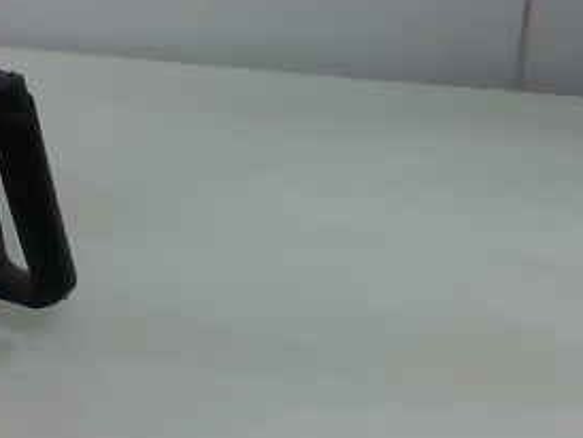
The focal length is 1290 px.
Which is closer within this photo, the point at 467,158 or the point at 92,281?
the point at 92,281

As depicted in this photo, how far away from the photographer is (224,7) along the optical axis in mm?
863

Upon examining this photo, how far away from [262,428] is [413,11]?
449 millimetres

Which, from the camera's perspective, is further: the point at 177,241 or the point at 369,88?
the point at 369,88

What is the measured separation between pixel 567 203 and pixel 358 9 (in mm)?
240

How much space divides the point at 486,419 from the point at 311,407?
0.062m

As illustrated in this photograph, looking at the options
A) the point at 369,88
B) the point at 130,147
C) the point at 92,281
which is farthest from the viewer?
the point at 369,88

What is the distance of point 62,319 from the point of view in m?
0.527

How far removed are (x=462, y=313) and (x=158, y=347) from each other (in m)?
0.132

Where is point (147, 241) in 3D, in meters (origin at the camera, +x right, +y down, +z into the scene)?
(-0.067, 0.010, 0.603)

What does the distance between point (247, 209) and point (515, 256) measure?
0.131 metres

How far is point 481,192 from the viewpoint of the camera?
681 millimetres

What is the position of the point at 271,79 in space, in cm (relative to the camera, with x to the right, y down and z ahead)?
(-1.3, -9.1, 84.7)

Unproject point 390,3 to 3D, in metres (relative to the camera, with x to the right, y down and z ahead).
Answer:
(0.063, -0.140, 0.849)

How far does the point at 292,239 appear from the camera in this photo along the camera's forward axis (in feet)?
2.015

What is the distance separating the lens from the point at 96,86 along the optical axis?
823 millimetres

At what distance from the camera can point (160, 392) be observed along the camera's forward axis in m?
0.478

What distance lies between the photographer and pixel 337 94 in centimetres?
82.5

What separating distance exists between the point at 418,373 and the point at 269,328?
0.214 feet

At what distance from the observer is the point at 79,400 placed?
0.470 meters

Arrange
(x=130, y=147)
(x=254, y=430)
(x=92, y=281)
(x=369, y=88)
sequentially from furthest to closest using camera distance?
(x=369, y=88), (x=130, y=147), (x=92, y=281), (x=254, y=430)

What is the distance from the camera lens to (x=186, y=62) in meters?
0.876
